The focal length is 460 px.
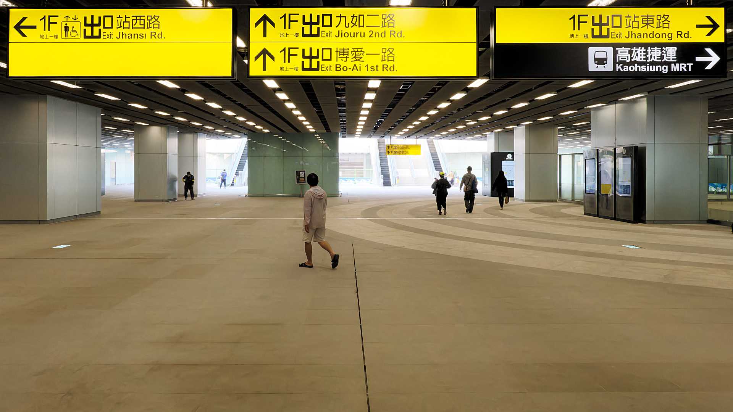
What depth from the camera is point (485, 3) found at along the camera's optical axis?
8.09 meters

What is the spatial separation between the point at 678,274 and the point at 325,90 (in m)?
11.9

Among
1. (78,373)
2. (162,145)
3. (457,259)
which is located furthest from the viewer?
(162,145)

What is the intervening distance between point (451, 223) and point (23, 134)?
1520 cm

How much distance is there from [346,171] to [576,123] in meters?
47.7

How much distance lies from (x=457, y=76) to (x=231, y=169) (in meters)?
50.0

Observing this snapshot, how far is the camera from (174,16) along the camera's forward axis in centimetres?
685

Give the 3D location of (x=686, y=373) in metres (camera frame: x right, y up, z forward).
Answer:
(2.76, -1.44, 3.95)

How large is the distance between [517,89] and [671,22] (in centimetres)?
880

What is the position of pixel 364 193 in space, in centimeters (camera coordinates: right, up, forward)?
(-18, 110, 3950)

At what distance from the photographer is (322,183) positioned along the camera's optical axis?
35000 millimetres

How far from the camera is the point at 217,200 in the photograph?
2961cm

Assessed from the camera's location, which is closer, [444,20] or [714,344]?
[714,344]

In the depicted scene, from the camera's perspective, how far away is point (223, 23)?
6.97 metres

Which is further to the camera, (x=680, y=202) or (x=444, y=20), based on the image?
(x=680, y=202)

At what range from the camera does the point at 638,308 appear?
5953mm

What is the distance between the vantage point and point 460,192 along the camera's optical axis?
3906 cm

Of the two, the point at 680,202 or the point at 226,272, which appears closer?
the point at 226,272

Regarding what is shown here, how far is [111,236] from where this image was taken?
41.4 ft

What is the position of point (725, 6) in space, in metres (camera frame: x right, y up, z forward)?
(5.59, 3.11, 7.14)

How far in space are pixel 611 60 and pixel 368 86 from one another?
9195 millimetres

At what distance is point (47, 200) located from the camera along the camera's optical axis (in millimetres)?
15969

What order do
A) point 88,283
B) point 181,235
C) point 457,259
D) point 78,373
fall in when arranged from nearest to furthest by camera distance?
point 78,373, point 88,283, point 457,259, point 181,235
